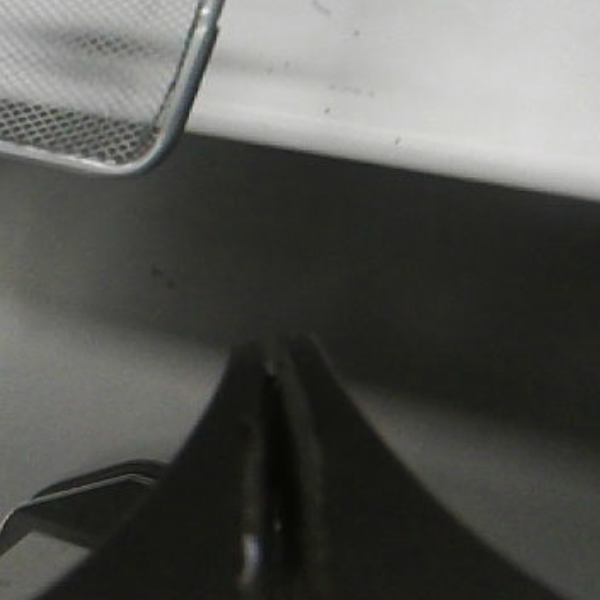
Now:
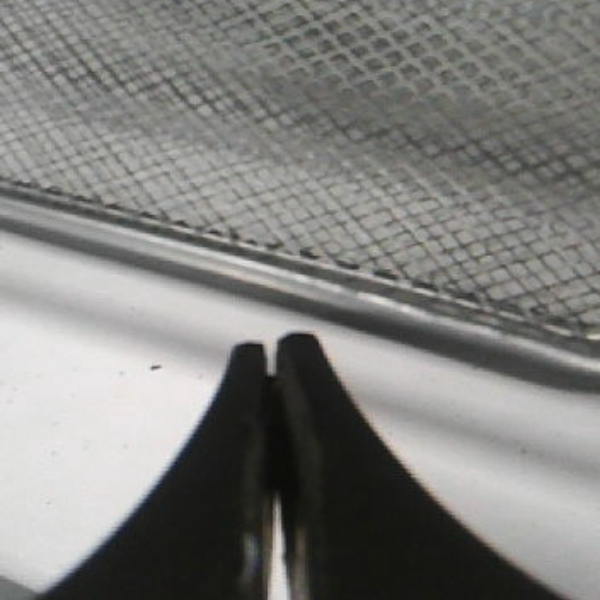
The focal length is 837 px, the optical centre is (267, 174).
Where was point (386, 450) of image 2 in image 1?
on the gripper
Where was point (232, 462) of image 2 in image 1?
on the gripper
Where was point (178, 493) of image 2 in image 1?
on the gripper
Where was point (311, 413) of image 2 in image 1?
on the gripper
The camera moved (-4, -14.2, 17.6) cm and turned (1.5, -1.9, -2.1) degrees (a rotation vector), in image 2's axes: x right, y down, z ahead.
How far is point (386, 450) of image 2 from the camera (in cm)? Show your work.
Match in image 1: it moves with the camera, so can't triangulate
Estimated depth ≈ 8.3 cm
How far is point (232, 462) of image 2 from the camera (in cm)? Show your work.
Match in image 1: it moves with the camera, so can't triangulate
Estimated depth ≈ 8.1 cm
